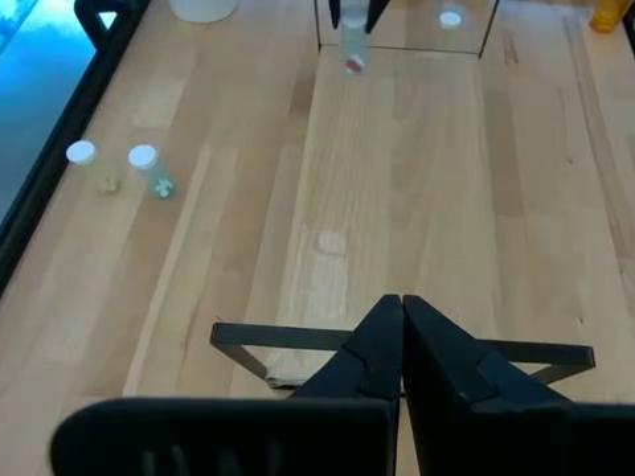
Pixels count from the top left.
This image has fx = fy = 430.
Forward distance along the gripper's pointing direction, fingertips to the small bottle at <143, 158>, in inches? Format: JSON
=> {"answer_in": 12.8}
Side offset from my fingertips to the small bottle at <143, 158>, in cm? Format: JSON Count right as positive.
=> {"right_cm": -22.8}
